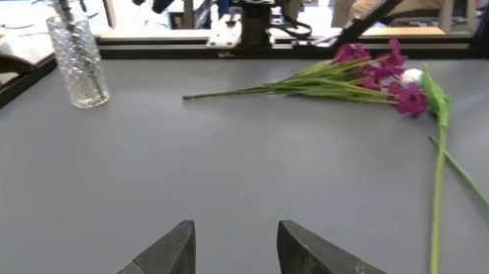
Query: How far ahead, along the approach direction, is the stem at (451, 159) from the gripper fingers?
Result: 20.8 cm
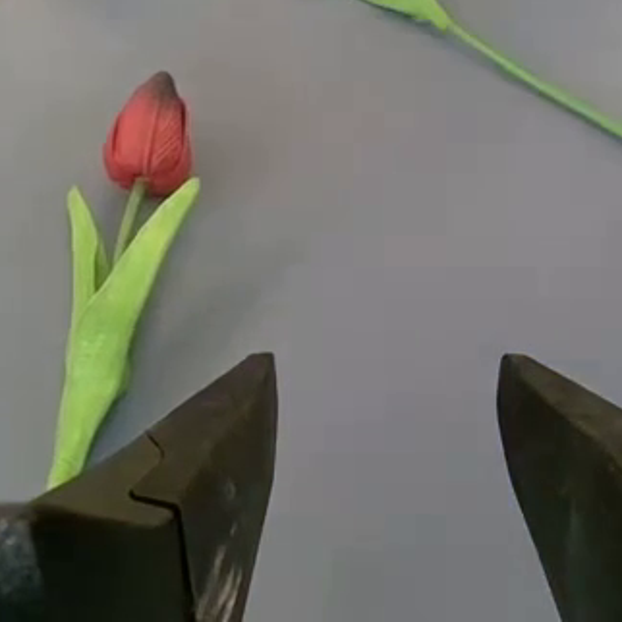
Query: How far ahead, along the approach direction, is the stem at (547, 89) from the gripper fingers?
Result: 21.3 cm
